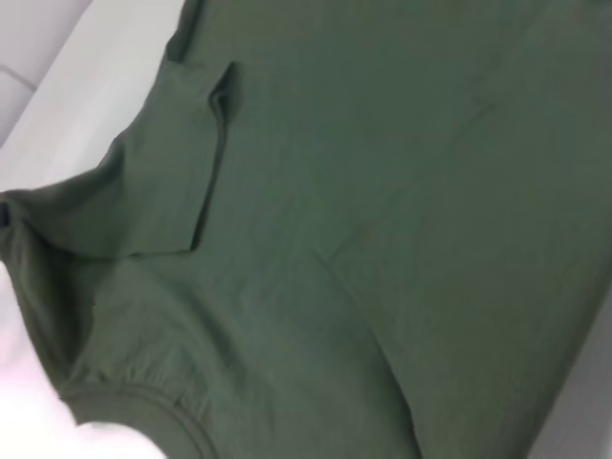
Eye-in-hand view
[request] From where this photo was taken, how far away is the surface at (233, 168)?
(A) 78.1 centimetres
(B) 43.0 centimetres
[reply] B
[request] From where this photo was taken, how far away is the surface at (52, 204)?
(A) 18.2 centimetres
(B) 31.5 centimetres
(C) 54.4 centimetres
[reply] C
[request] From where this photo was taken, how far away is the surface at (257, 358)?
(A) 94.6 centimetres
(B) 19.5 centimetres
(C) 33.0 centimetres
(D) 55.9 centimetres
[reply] C
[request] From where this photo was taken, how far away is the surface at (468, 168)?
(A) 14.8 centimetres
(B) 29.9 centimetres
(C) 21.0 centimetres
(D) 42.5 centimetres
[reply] B
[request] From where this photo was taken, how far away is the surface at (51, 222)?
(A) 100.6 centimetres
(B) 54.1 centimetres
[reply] B
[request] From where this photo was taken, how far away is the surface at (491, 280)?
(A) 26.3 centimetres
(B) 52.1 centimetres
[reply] A
